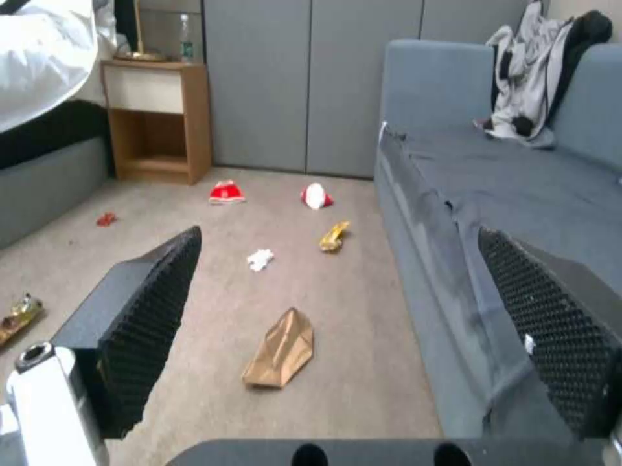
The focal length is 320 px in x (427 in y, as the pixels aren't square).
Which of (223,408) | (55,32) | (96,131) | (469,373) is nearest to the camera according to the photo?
(469,373)

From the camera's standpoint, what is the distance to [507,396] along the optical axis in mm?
381

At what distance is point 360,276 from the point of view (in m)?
1.029

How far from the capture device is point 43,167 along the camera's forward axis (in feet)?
3.696

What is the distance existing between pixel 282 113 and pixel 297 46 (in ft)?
0.915

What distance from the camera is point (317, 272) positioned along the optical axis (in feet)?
3.369

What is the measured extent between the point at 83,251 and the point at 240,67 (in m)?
1.057

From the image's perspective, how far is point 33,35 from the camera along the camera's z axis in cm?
104.9

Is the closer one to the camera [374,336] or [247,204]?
[374,336]

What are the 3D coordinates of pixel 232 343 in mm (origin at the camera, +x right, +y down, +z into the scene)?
(-187, 197, 749)

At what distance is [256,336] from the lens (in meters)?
0.772

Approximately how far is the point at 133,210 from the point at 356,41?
1227mm

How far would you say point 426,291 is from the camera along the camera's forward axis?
2.298ft

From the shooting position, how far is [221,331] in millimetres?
779

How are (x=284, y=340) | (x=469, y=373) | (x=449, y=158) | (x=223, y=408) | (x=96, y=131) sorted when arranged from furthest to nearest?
(x=96, y=131) → (x=449, y=158) → (x=284, y=340) → (x=223, y=408) → (x=469, y=373)

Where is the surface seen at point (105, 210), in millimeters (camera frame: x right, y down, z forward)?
(-852, -70, 1304)

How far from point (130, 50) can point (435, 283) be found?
1734 millimetres

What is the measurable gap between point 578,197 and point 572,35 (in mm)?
731

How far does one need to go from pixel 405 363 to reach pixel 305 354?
0.765 feet

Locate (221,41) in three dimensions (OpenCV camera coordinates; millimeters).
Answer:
(-477, -762, 1676)

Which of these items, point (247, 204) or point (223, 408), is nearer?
point (223, 408)

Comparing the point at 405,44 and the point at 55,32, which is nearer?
the point at 55,32

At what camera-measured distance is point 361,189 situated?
173.9cm
